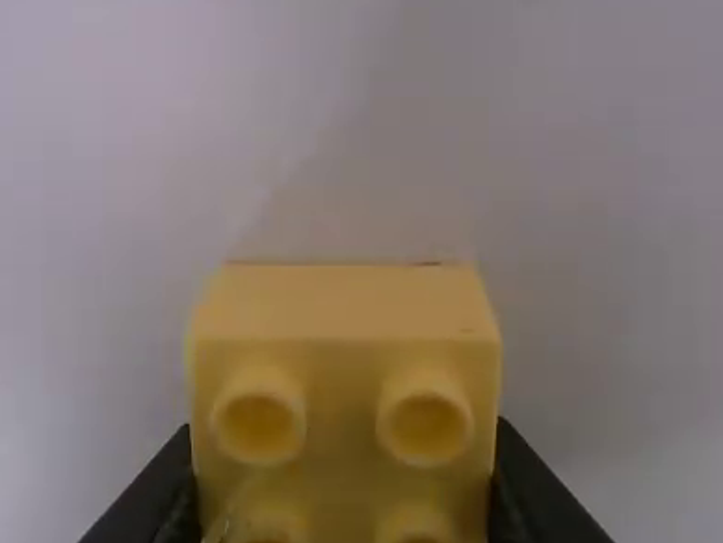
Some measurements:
Q1. How far from the camera would you say the yellow block at pixel (344, 486) is? Reply in plain English.
A1. That's 3.0 in.

